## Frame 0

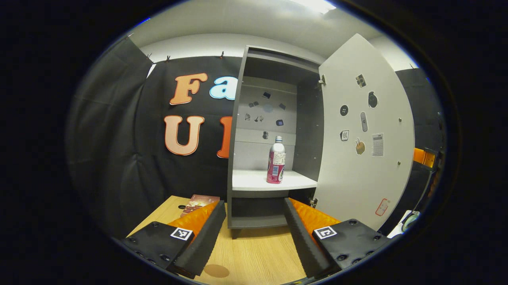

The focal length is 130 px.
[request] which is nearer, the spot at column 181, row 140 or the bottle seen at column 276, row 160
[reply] the bottle seen at column 276, row 160
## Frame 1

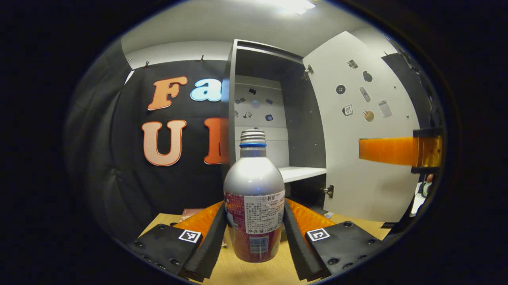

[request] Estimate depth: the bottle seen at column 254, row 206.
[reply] approx. 95 mm
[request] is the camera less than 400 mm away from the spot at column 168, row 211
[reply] no
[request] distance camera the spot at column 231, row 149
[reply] approx. 300 mm
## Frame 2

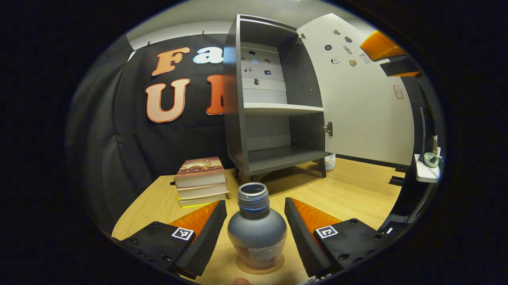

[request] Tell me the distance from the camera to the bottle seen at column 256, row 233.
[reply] approx. 88 mm
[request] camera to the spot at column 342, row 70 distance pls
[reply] approx. 296 mm
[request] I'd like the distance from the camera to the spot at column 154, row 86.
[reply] approx. 573 mm
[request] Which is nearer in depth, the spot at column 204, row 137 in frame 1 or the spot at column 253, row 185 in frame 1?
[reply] the spot at column 253, row 185 in frame 1
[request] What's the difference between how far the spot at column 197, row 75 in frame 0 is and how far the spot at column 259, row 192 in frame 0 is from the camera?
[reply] approx. 120 mm
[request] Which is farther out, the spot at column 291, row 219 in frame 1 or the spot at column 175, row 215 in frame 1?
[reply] the spot at column 175, row 215 in frame 1
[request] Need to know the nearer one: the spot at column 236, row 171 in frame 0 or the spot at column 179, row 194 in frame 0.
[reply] the spot at column 236, row 171 in frame 0
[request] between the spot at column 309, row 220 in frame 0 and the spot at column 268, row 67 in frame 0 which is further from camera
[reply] the spot at column 268, row 67 in frame 0
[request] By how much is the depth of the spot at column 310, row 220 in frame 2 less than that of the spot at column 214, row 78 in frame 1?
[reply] 729 mm
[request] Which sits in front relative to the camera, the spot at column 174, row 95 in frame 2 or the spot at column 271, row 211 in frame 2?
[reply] the spot at column 271, row 211 in frame 2
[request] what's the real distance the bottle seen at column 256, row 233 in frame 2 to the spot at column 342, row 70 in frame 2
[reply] approx. 549 mm
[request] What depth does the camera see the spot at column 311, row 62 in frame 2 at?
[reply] approx. 422 mm
